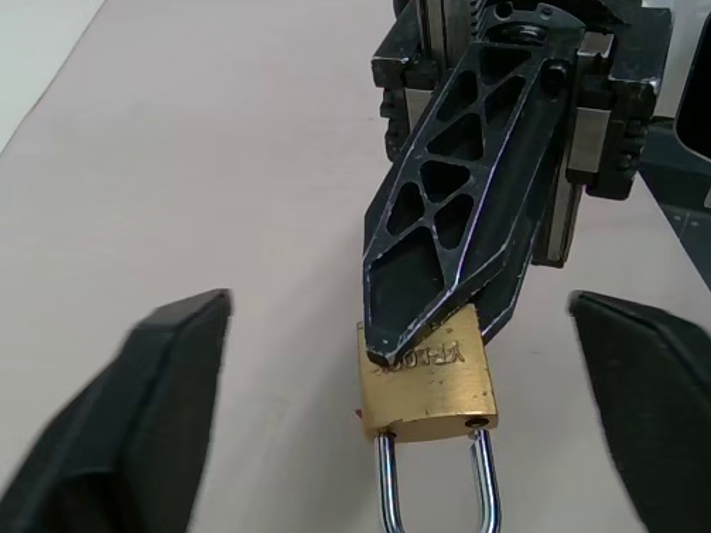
range to the brass padlock at x=427, y=385: 3.7 in
range to the spot at x=190, y=359: 3.2 in
range to the spot at x=632, y=4: 5.0 in
range to the spot at x=701, y=403: 2.6 in
range to the spot at x=436, y=132: 4.3 in
range to the spot at x=229, y=260: 10.7 in
